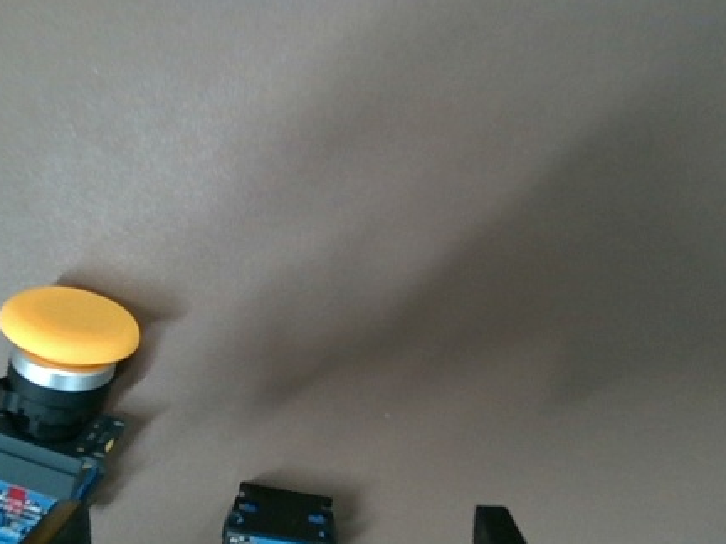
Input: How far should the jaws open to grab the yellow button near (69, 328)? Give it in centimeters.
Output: 3.7 centimeters
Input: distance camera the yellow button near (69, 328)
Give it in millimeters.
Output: 180 millimeters
